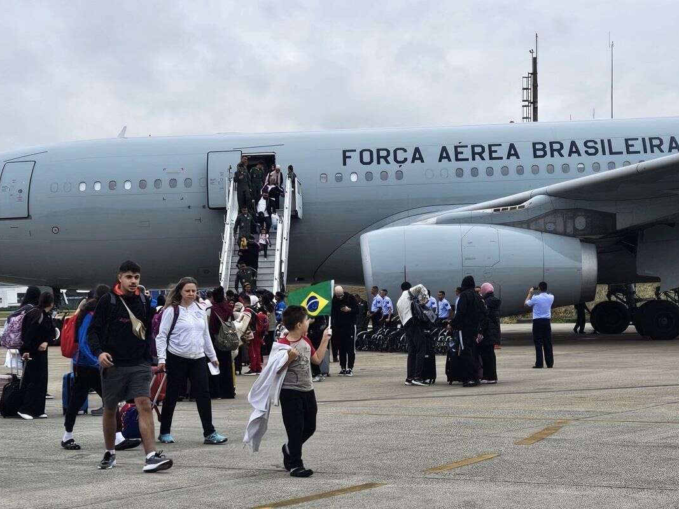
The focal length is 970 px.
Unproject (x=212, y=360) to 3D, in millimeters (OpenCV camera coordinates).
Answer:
(-1149, 962, 8761)

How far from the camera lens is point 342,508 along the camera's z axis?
5598mm

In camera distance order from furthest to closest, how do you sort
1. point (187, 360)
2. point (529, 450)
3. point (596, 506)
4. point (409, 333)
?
point (409, 333), point (187, 360), point (529, 450), point (596, 506)

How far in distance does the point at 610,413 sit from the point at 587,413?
211 mm

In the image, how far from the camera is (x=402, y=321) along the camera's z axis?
13434 millimetres

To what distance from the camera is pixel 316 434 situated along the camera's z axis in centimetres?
851

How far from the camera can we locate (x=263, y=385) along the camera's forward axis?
23.4ft

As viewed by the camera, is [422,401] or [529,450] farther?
[422,401]

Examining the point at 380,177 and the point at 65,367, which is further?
the point at 380,177

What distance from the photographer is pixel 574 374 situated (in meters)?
13.4

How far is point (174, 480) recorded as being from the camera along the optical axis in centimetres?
667

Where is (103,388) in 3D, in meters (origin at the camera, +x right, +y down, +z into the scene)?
(-1.83, 1.04, 7.48)

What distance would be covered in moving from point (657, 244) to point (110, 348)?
14738 mm

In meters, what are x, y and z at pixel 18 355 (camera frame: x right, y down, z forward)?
(-3.62, 1.14, 10.90)

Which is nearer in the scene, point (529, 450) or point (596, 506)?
point (596, 506)

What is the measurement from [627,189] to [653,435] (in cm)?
1181

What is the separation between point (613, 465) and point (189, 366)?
150 inches

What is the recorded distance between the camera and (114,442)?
7340 mm

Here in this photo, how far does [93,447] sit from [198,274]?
45.6 ft

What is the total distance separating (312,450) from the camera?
7706mm

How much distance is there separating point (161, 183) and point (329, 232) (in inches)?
151

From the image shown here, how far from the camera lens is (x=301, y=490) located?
20.4 ft

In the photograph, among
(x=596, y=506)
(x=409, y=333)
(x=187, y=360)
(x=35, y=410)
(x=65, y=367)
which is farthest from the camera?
(x=65, y=367)
